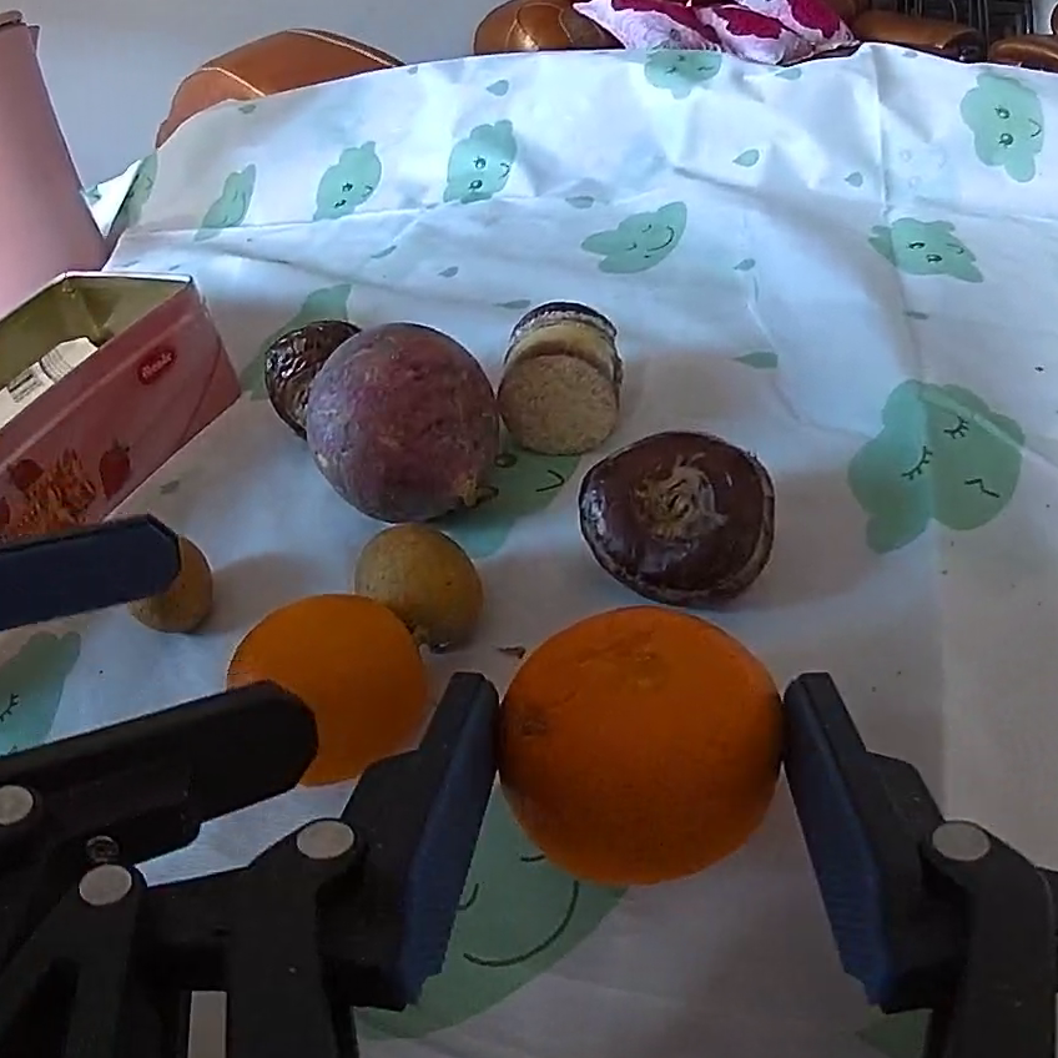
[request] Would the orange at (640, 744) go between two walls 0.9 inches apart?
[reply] No
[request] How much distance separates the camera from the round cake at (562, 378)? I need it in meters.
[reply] About 0.197 meters from the camera.
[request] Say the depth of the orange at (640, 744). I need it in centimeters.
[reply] The orange at (640, 744) sits about 10.4 centimeters away.
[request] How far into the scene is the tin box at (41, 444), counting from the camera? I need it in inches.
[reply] 7.4 inches.
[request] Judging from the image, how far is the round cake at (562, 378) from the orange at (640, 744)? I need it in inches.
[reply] My estimate is 4.5 inches.
